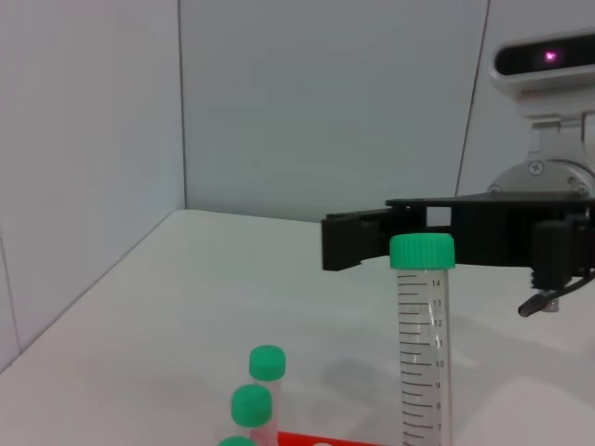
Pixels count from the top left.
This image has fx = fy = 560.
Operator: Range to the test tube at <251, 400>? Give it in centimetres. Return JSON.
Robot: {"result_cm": 28.5}
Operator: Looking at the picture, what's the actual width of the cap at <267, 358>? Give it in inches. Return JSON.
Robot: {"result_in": 0.8}
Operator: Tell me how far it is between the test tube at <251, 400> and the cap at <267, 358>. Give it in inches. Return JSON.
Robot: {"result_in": 1.4}
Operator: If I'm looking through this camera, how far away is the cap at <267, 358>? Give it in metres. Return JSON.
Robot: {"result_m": 0.317}
